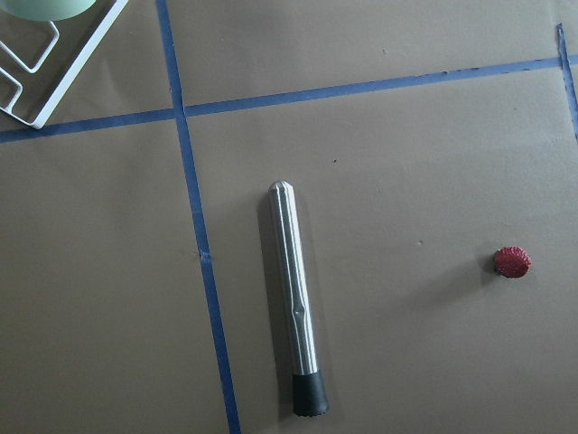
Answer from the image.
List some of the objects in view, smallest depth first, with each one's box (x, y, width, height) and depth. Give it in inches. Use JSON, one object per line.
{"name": "metal cocktail muddler", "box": [269, 181, 60, 235], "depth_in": 14.4}
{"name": "red raspberry", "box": [494, 247, 37, 31], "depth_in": 15.6}

